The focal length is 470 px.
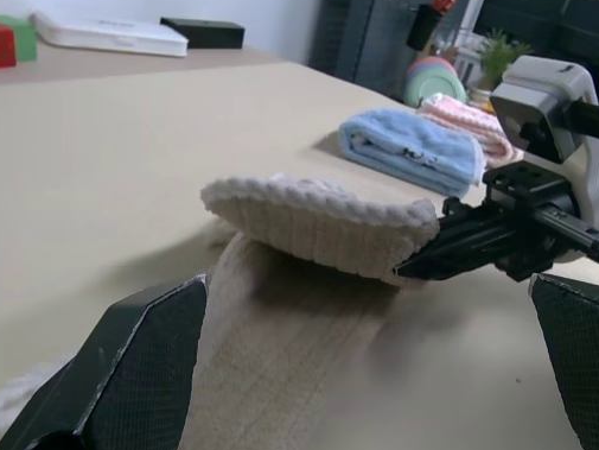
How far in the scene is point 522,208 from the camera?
0.785 feet

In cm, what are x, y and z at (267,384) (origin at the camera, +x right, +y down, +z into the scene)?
(-1.5, 7.2, 20.8)

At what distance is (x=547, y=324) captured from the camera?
9.2 cm

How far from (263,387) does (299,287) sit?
0.245 ft

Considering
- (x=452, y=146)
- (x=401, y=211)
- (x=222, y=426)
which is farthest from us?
(x=452, y=146)

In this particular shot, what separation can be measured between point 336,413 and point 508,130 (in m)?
0.184

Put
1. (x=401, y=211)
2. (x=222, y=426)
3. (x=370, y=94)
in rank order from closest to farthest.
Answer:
1. (x=222, y=426)
2. (x=401, y=211)
3. (x=370, y=94)

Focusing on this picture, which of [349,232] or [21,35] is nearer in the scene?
[349,232]

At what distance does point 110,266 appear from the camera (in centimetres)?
26.1

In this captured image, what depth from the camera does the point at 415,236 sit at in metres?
0.233

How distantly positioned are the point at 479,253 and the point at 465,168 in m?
0.270

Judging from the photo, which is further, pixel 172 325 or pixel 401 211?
pixel 401 211

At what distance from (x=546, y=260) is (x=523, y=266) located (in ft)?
0.044

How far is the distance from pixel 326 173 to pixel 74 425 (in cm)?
41.8

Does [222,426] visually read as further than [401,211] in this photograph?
No

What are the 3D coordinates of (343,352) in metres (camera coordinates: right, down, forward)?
(0.023, 0.066, 0.239)

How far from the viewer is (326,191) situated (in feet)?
0.763

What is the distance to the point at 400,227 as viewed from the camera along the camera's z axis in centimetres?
22.9

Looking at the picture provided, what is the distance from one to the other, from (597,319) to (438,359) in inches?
7.43

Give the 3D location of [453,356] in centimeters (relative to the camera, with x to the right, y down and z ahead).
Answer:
(8.7, 7.5, 25.6)

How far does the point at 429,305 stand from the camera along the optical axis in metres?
0.295

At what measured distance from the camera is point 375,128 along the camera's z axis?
1.683 feet

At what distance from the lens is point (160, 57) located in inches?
28.49
